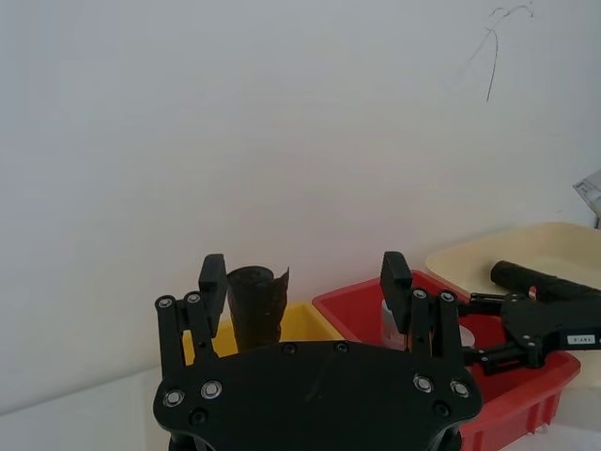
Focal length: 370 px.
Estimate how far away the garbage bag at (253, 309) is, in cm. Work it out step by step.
Physical size ≈ 5.2 cm
Edges: (230, 309), (285, 309)
Size in pixels = 285 - 230 = 55 px
Distance from the camera = focal length * physical size / size in pixels = 370 * 5.2 / 55 = 35.0 cm
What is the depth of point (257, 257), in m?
0.52
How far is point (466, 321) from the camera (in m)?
0.46
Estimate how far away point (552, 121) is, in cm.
69.0
